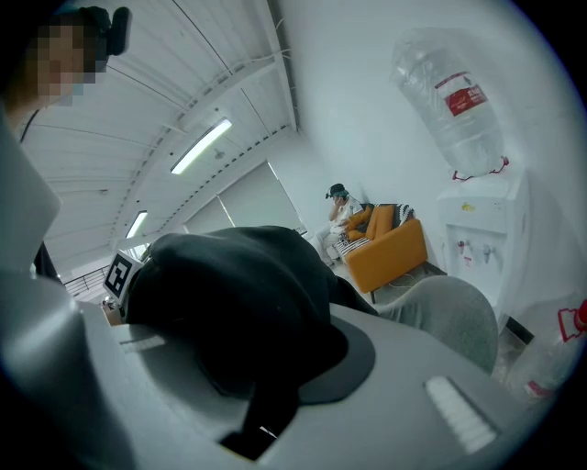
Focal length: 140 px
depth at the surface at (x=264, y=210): 3519 millimetres.
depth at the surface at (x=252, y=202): 3517 millimetres.
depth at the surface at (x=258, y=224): 3618 millimetres.
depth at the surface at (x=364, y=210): 1583 millimetres.
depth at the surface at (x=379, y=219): 1191 millimetres.
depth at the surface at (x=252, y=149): 3076 millimetres.
